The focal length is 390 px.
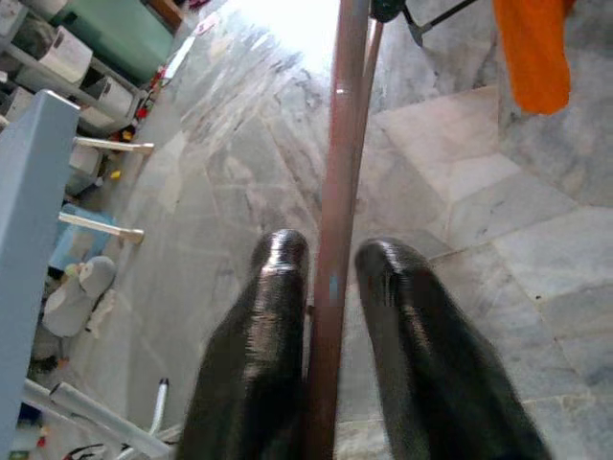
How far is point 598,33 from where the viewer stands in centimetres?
90.7

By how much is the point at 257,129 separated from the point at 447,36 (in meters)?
0.714

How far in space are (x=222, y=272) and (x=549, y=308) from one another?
0.902 meters

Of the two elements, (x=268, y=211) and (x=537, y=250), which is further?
(x=268, y=211)

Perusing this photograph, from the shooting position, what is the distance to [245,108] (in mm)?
1579

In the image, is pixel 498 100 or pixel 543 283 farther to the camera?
pixel 498 100

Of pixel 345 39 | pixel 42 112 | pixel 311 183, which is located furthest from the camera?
pixel 311 183

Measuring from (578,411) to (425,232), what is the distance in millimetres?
441

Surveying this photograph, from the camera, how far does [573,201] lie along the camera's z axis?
0.795 metres

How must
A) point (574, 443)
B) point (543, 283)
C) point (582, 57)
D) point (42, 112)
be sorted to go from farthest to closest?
point (582, 57) > point (543, 283) > point (574, 443) > point (42, 112)

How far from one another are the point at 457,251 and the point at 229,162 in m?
0.936

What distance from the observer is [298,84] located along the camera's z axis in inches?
56.93

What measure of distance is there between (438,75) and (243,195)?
2.354 feet

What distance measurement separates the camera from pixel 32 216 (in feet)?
1.258

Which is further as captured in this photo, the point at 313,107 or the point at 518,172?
the point at 313,107

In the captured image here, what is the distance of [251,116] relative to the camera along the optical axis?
5.032 feet

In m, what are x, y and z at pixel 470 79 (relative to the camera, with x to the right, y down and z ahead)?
(0.425, -0.406, 1.037)

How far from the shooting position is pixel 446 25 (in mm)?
1159

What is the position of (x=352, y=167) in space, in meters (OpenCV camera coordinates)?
(0.011, -0.016, 0.098)

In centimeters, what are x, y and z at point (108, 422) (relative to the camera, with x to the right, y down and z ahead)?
(-29.7, 27.9, 57.5)

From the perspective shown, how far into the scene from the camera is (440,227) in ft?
3.015

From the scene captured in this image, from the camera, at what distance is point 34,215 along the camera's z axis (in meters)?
0.385
